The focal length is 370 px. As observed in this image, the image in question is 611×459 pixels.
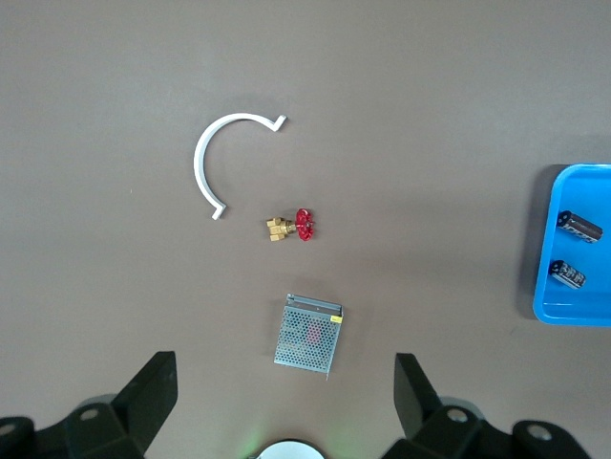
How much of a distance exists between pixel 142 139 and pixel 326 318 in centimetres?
42.6

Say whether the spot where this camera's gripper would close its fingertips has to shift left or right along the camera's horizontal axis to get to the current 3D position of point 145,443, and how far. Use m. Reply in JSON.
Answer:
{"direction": "left", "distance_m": 0.046}

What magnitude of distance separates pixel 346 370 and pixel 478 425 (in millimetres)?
615

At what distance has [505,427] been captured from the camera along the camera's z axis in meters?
0.692

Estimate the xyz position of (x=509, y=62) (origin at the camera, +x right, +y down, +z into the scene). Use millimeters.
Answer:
(305, -259, 556)

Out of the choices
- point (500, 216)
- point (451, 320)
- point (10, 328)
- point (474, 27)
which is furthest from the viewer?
point (10, 328)

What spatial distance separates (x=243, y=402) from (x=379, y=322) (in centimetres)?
30.4

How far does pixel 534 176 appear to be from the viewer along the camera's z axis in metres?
0.592

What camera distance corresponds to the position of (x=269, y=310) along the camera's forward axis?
0.663 meters

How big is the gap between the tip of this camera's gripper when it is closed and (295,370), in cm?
55.8

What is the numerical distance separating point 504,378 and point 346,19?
670 millimetres

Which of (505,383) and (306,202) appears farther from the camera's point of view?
(505,383)

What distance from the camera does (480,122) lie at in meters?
0.577

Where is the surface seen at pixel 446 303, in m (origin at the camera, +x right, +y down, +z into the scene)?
(0.241, 0.122, 0.645)

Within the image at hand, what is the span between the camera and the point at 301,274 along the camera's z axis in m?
0.646

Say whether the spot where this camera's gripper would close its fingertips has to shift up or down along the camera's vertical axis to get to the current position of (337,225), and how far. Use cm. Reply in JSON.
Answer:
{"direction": "up", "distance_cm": 7.6}

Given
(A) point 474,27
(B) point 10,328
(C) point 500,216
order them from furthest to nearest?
(B) point 10,328
(C) point 500,216
(A) point 474,27

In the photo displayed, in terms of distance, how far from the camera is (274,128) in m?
0.573

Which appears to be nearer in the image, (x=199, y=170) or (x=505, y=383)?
(x=199, y=170)

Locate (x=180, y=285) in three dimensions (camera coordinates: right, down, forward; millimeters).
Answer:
(-229, 93, 661)

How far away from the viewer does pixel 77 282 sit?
26.33 inches

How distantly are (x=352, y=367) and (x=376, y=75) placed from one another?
0.504 metres

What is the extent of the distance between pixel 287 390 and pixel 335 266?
0.262 m

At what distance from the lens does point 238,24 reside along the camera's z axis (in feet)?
1.845

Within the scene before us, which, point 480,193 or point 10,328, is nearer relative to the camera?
point 480,193

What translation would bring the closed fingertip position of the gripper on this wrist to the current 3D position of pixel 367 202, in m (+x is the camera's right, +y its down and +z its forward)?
(0.107, -0.114, 0.449)

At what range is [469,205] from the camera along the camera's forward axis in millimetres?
607
